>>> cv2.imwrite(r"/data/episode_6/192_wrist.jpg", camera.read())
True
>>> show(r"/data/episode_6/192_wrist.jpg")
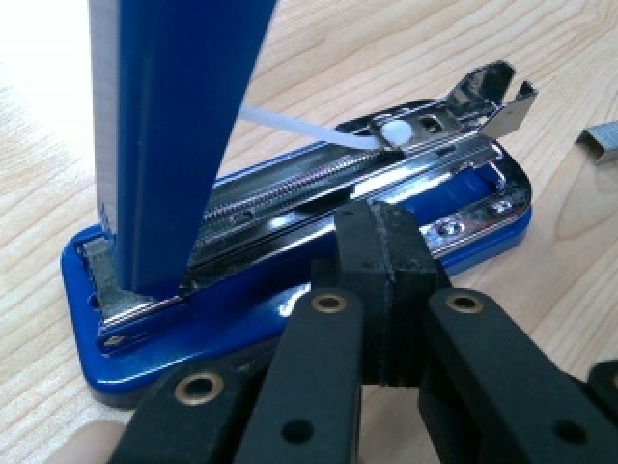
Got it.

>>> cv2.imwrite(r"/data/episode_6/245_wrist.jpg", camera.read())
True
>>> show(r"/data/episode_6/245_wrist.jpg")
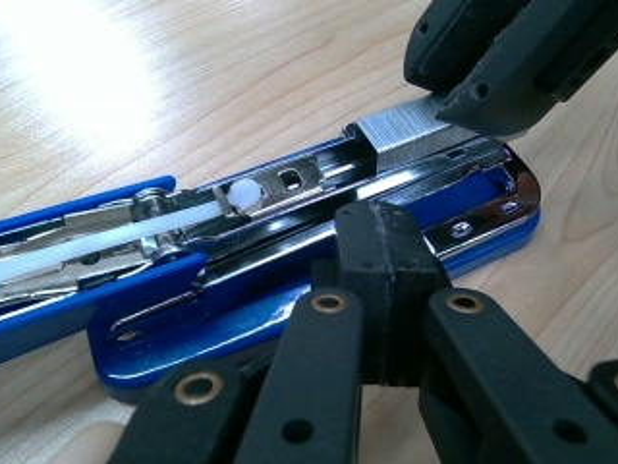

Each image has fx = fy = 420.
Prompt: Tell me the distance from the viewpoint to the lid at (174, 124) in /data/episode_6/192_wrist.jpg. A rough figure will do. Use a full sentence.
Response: The lid at (174, 124) in /data/episode_6/192_wrist.jpg lies at roughly 6cm from the camera.

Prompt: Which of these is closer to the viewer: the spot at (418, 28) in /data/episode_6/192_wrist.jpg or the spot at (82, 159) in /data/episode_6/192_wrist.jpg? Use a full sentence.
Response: Looking at the spot at (418, 28) in /data/episode_6/192_wrist.jpg and the spot at (82, 159) in /data/episode_6/192_wrist.jpg, the camera sits closer to the spot at (82, 159) in /data/episode_6/192_wrist.jpg.

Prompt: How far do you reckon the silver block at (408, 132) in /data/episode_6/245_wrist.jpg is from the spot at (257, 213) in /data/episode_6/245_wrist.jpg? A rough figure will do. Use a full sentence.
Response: As the crow flies, the silver block at (408, 132) in /data/episode_6/245_wrist.jpg to the spot at (257, 213) in /data/episode_6/245_wrist.jpg is 5cm.

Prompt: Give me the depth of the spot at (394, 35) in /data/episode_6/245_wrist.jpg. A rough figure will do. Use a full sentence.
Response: The depth of the spot at (394, 35) in /data/episode_6/245_wrist.jpg is 20cm.

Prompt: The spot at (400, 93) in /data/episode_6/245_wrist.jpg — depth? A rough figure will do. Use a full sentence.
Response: The spot at (400, 93) in /data/episode_6/245_wrist.jpg appears at a camera distance of 17cm.

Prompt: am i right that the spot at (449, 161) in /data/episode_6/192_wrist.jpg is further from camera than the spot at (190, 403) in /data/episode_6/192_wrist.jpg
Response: Yes.

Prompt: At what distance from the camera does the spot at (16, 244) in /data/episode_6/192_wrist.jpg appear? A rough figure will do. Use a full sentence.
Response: Along the camera's viewing axis, the spot at (16, 244) in /data/episode_6/192_wrist.jpg is 13cm out.

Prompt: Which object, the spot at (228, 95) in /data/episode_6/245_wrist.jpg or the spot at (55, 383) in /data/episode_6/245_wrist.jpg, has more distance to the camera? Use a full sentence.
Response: Out of the spot at (228, 95) in /data/episode_6/245_wrist.jpg and the spot at (55, 383) in /data/episode_6/245_wrist.jpg, the one further from the camera is the spot at (228, 95) in /data/episode_6/245_wrist.jpg.

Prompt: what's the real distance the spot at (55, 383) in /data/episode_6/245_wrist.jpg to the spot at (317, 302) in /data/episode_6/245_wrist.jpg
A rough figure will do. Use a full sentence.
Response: Going straight from the spot at (55, 383) in /data/episode_6/245_wrist.jpg to the spot at (317, 302) in /data/episode_6/245_wrist.jpg covers 8cm.

